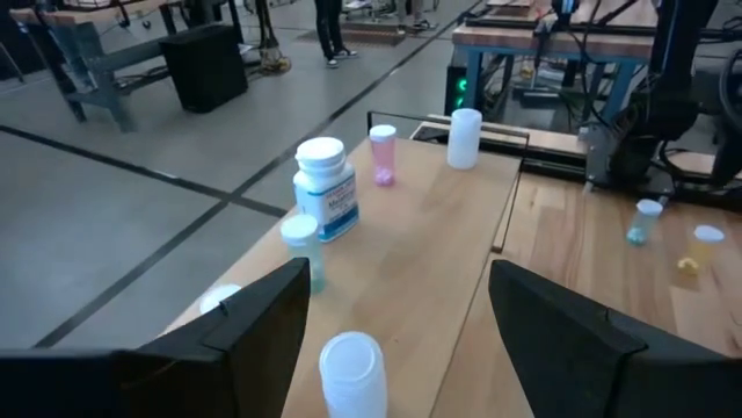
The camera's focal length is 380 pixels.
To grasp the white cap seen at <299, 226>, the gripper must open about 25 millimeters.
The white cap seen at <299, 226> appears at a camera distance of 264 millimeters.
